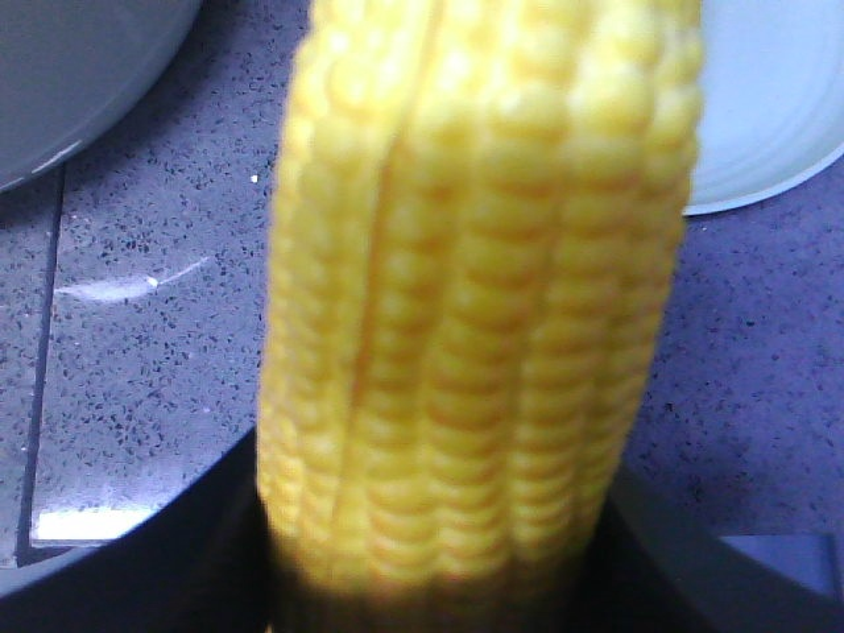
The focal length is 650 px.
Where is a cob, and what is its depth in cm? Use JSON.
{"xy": [488, 154], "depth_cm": 6.2}
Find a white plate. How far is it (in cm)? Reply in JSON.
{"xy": [772, 125], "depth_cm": 25.3}
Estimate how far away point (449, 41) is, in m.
0.06
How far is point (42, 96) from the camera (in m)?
0.22
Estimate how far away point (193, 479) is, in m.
0.23
